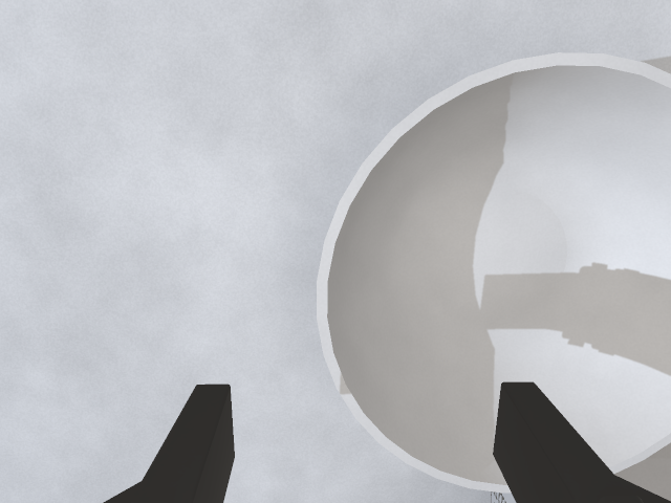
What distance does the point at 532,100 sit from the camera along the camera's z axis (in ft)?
0.47

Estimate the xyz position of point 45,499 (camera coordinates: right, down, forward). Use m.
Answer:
(-0.120, 0.103, 0.203)

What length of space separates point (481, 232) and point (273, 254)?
7.6 centimetres

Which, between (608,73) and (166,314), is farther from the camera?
(166,314)

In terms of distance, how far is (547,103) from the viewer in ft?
0.47

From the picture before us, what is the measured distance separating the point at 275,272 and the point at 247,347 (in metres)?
0.03

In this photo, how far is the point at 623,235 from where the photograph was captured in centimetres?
17.1

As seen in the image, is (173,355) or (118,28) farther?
(173,355)

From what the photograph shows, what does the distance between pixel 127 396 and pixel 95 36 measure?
0.429 feet

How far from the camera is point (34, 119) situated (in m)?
0.16

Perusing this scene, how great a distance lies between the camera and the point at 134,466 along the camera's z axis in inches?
7.88

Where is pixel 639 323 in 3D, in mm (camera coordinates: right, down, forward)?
(106, 25, 170)

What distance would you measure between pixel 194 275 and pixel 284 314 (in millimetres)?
36

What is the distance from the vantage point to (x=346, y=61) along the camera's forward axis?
0.16m

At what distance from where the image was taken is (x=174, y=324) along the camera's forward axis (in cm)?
18.5

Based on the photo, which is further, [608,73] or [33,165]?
[33,165]

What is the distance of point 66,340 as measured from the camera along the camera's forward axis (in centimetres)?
18.5
